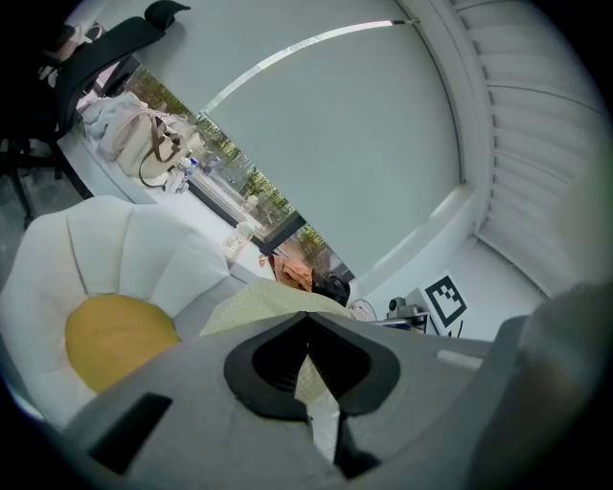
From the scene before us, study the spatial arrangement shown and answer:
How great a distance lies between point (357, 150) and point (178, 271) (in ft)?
3.67

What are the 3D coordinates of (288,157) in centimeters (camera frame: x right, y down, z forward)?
(-9.0, -45.6, 72.0)

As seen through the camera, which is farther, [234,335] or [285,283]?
[285,283]

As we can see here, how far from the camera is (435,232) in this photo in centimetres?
122.0

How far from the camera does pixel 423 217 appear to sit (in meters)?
1.31

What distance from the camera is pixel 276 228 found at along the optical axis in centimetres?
105.5

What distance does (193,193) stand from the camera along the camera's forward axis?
748 mm

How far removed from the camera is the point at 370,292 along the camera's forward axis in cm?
131.0

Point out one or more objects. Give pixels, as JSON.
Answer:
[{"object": "garment", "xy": [251, 307]}]

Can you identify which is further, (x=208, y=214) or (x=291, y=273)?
(x=291, y=273)

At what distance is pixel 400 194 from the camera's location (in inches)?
41.67

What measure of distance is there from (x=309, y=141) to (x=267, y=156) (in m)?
0.24

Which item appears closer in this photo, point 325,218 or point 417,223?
point 325,218

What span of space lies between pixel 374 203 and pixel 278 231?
0.75 m

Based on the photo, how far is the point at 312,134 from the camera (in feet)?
2.25

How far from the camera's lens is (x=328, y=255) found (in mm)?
1640

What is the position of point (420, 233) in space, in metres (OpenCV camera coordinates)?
(1.232, -0.081, 1.325)

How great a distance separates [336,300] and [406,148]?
4.337ft
